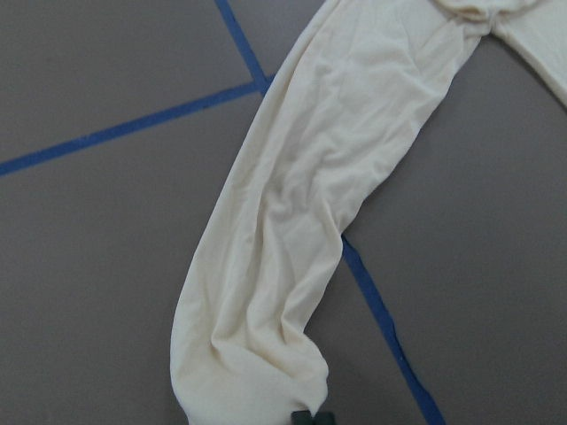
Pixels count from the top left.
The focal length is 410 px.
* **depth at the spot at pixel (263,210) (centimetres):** 27.0
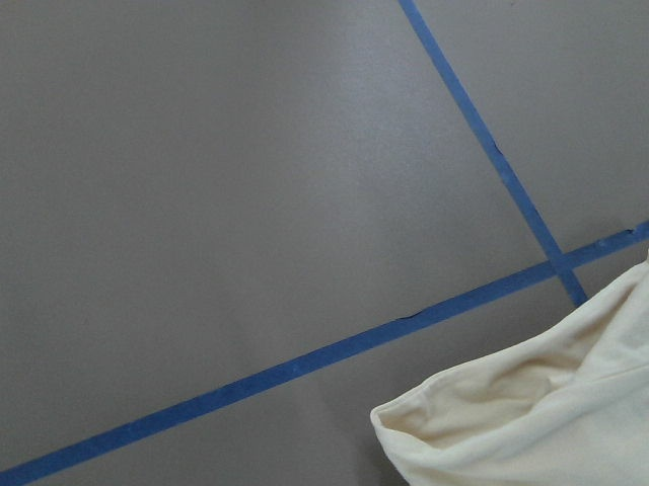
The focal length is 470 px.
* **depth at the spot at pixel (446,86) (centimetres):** 31.7
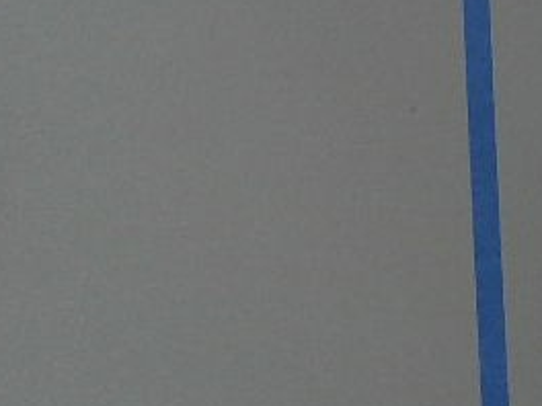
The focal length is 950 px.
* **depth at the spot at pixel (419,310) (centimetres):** 35.4
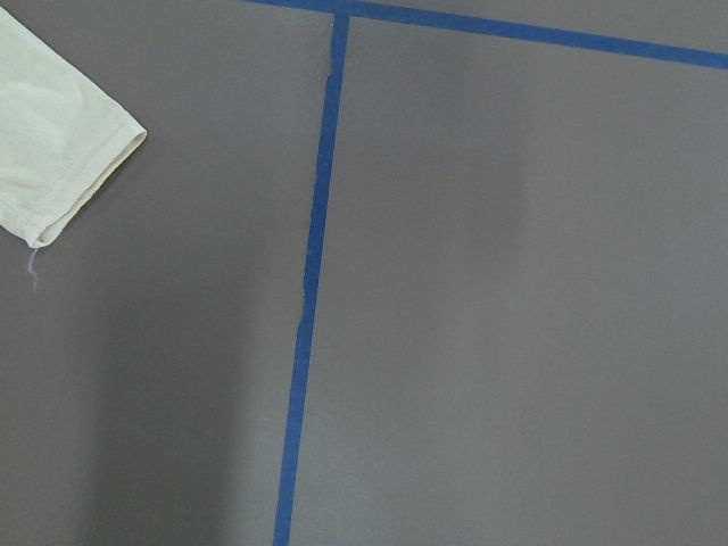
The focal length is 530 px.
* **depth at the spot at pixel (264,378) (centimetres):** 33.5
